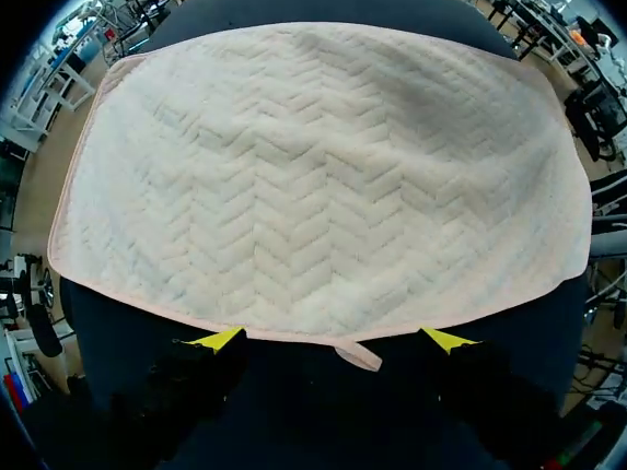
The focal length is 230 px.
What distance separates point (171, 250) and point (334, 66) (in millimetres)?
206

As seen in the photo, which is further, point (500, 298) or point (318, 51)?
point (318, 51)

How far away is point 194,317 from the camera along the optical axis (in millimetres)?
144

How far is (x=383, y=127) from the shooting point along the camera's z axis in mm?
158

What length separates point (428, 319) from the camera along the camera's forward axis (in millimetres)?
139

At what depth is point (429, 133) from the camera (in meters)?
0.157

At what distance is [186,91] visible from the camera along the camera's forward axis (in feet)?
0.560

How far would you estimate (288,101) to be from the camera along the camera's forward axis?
163mm

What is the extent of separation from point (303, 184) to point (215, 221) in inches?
2.66

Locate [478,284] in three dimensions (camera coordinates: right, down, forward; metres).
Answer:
(0.124, 0.037, 0.140)

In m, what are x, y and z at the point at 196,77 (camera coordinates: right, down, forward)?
(-0.122, -0.161, 0.173)

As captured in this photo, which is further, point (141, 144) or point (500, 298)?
point (141, 144)

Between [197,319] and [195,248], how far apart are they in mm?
51

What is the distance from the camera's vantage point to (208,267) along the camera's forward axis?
15.0cm

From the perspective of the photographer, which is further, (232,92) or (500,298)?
(232,92)

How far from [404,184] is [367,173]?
0.090ft

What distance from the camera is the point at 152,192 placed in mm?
159

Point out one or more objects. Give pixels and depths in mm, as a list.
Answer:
- towel (320, 181): 153 mm
